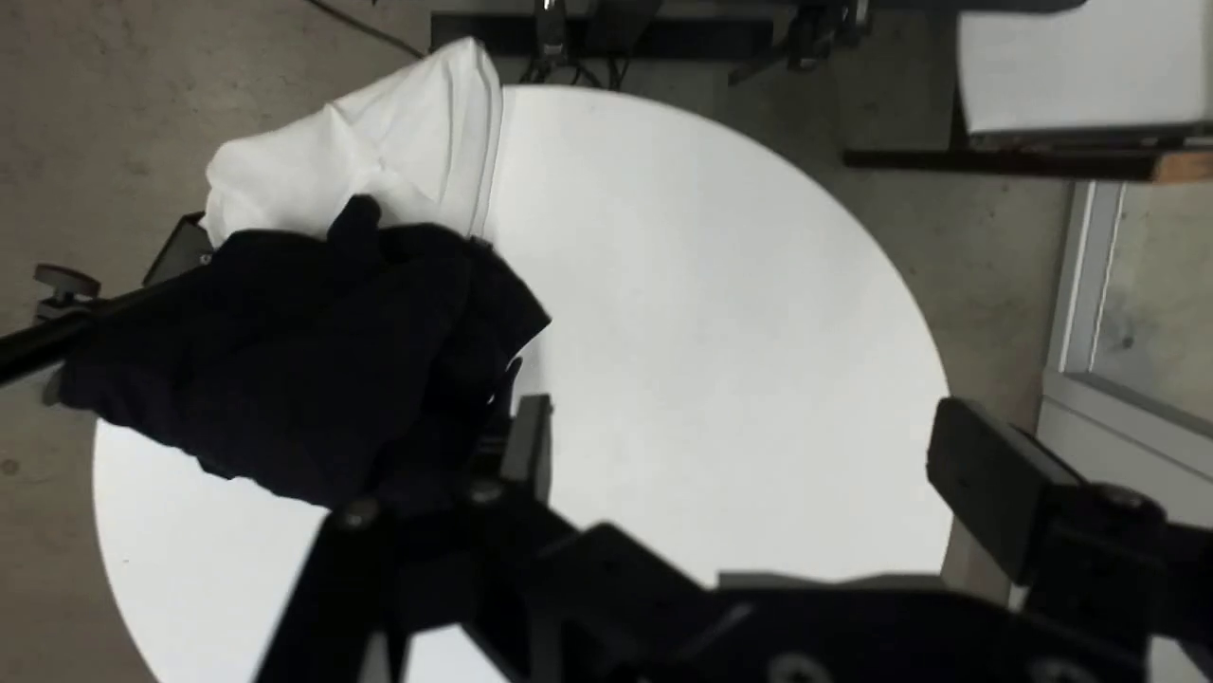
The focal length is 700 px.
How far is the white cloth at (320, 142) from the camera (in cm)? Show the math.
Actual span ≈ 25.0 cm
Opposite edges: (219, 147), (499, 135)
Span in the image = sqrt((499 - 219)^2 + (147 - 135)^2) = 280 px
Depth = focal length * actual span / span in the image = 700 * 25.0 / 280 = 62.5 cm
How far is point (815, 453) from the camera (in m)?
0.690
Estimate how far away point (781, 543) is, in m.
0.711
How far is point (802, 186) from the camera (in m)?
0.637
